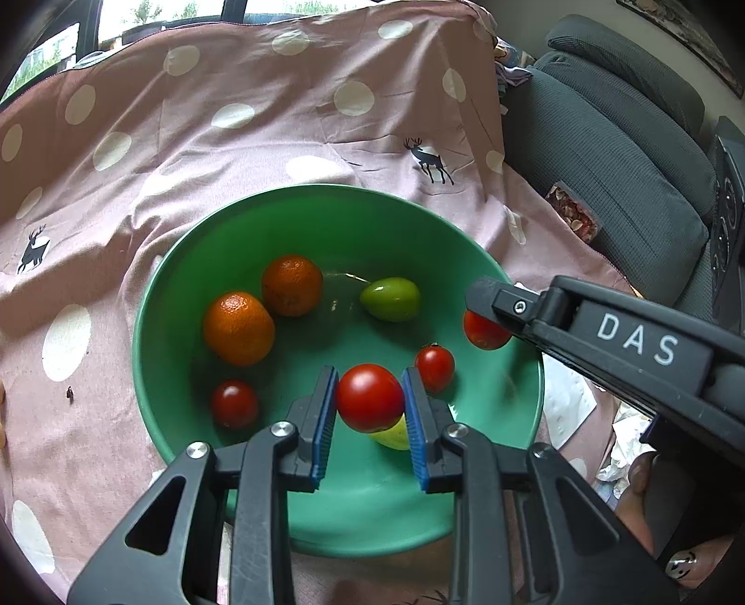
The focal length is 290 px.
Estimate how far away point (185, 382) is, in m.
0.118
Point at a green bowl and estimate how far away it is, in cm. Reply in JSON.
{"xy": [195, 278], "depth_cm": 13.5}
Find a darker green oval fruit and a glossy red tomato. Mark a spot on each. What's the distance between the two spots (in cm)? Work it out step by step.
Darker green oval fruit: pixel (389, 299), depth ≈ 19.8 cm
Glossy red tomato: pixel (369, 397), depth ≈ 10.3 cm
Offset across the image ≈ 4.0 cm
Depth offset = 19.8 - 10.3 = 9.5 cm
Total distance = √(offset across the image² + depth offset²) = √(4.0² + 9.5²) = 10.3 cm
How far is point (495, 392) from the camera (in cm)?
15.1
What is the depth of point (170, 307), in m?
0.115
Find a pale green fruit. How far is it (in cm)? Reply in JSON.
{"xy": [394, 438], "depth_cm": 14.0}
